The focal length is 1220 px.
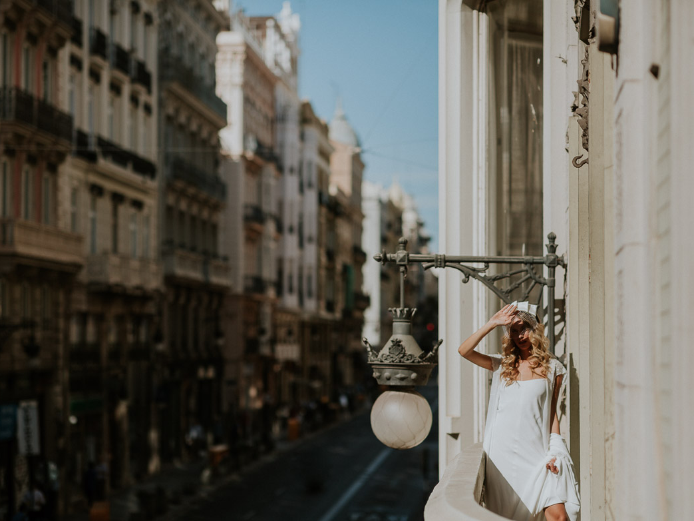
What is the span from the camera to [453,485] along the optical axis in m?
5.28

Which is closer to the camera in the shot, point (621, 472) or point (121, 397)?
point (621, 472)

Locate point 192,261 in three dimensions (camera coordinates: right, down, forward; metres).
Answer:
(-5.91, 0.04, 46.57)

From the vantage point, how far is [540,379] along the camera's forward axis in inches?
251

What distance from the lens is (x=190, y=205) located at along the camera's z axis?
47564mm

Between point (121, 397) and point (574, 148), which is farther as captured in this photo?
point (121, 397)

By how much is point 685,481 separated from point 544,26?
20.0 ft

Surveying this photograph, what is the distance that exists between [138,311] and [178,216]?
7.12m

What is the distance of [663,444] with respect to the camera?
409 cm

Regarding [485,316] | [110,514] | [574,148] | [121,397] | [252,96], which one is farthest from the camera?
[252,96]

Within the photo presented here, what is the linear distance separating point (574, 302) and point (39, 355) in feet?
81.1

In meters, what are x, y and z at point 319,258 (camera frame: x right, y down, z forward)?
(-1.78, -0.11, 77.49)

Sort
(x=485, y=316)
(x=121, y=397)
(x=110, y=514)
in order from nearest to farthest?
(x=485, y=316), (x=110, y=514), (x=121, y=397)

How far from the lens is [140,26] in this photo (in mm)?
41211

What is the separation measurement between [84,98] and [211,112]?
15525mm

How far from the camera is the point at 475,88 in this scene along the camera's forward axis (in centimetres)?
1129

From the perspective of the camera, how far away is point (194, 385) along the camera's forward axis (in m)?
47.2

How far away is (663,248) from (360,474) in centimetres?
3698

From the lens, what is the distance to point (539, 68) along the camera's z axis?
37.6ft

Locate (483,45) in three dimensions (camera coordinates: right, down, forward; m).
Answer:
(1.26, -1.99, 11.31)

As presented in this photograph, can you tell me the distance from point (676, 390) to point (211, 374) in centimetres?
4677

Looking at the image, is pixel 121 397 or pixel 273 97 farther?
pixel 273 97

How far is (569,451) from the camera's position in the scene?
320 inches
